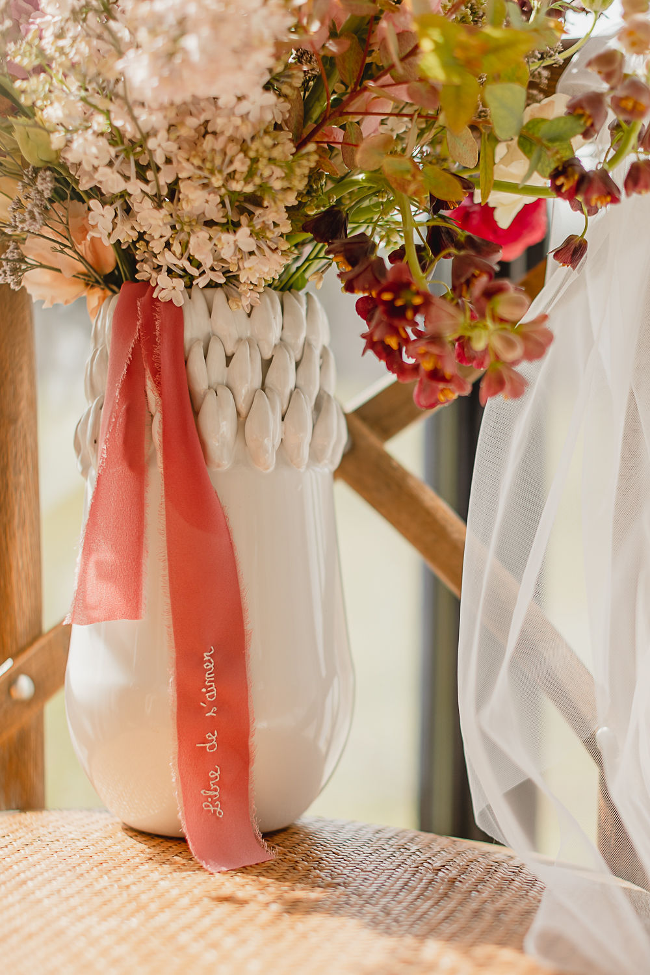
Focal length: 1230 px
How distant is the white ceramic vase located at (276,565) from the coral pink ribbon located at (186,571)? 44 mm
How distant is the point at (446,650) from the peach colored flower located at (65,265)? 409 mm
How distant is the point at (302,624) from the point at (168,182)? 208 mm
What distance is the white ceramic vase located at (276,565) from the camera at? 568 mm
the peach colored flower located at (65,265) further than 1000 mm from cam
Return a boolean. False
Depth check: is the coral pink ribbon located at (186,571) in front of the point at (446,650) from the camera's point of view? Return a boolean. True
